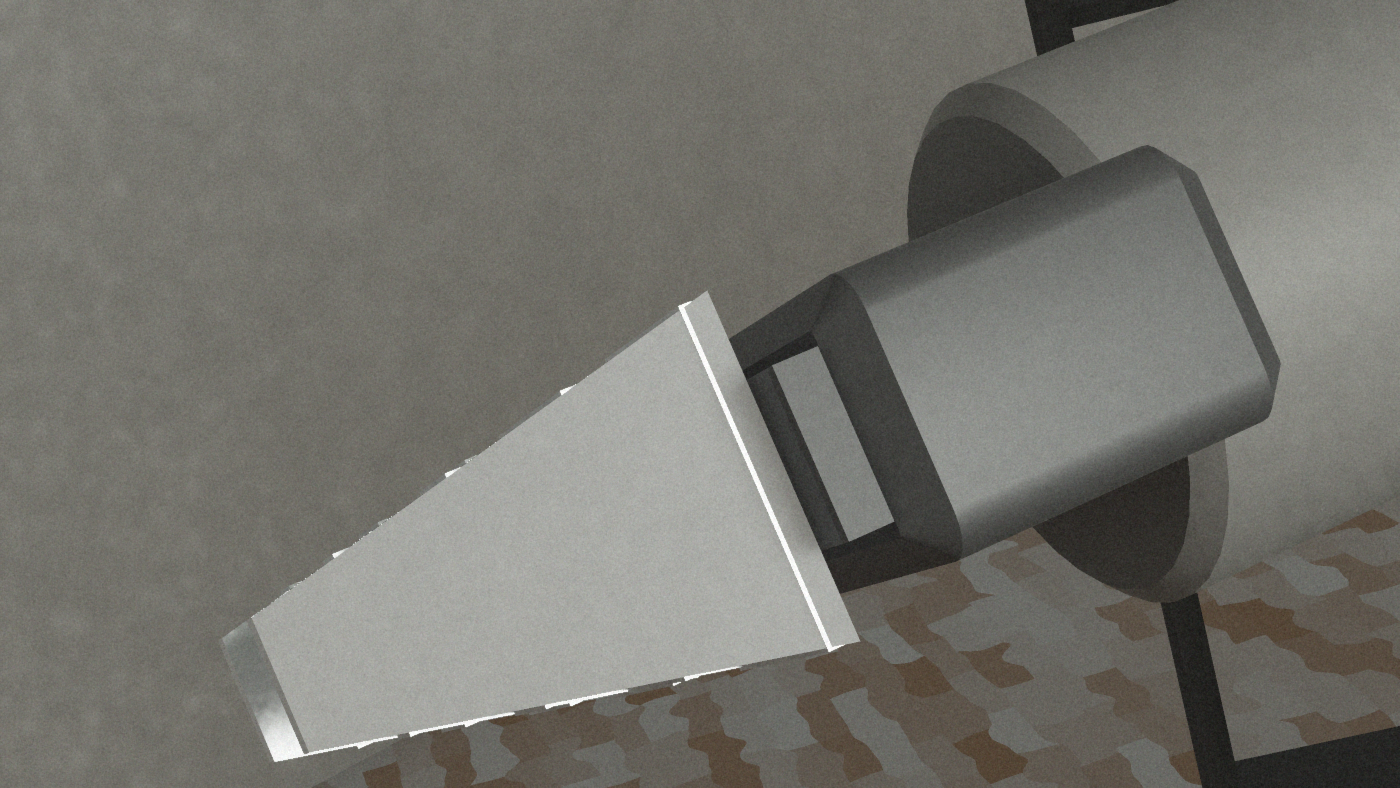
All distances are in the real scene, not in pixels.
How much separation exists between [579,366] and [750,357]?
11.591 ft

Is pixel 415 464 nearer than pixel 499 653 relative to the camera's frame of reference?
No

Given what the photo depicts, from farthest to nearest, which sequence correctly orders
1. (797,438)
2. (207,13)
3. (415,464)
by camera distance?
(415,464)
(207,13)
(797,438)

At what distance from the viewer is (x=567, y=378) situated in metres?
3.802

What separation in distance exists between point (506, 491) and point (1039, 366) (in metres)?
0.054

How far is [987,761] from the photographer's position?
10.113 feet

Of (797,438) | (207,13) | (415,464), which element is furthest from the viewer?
(415,464)

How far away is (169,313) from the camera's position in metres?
3.399

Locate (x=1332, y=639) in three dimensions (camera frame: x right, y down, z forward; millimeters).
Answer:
(723, 281, 3166)

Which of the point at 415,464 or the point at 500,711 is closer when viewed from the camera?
the point at 500,711

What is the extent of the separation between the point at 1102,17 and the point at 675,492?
1.581 m

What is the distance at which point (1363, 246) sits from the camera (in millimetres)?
304

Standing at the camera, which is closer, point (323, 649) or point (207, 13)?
point (323, 649)

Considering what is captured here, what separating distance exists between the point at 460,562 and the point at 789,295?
3.796 metres

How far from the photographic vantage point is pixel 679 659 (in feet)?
0.891

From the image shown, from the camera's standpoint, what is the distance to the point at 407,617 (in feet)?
0.911

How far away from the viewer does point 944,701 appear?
328.4 cm

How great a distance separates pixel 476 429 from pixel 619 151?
45.2cm

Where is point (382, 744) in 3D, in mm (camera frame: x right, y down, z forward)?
(-415, 458, 3619)

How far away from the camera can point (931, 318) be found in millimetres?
263

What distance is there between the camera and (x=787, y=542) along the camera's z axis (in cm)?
26.8

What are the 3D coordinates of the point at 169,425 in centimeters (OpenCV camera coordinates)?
(-65.2, 3.9, 340.3)

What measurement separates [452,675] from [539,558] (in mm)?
15
